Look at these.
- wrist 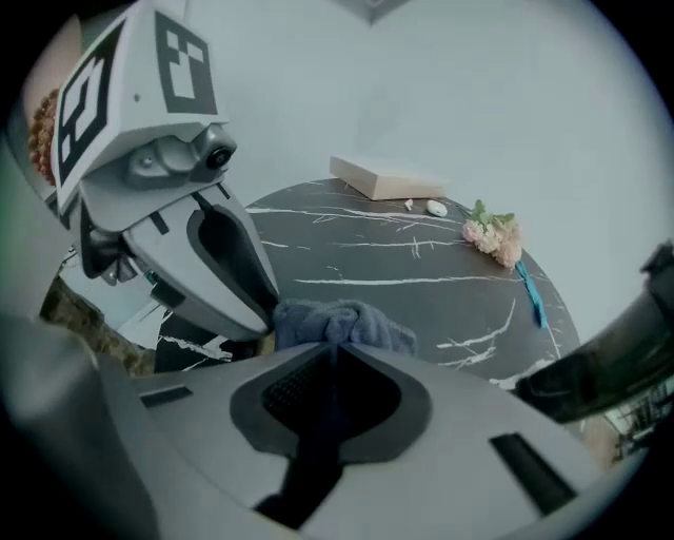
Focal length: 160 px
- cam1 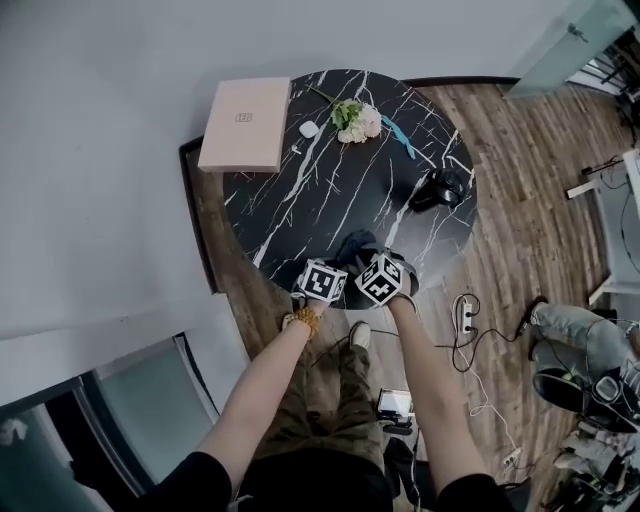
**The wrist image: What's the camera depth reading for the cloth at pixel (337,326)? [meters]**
0.114 m.

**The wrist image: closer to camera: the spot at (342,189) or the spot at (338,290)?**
The spot at (338,290).

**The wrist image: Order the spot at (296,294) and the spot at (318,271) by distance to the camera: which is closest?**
The spot at (296,294).

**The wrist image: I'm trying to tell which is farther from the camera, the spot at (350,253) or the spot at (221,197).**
The spot at (350,253).

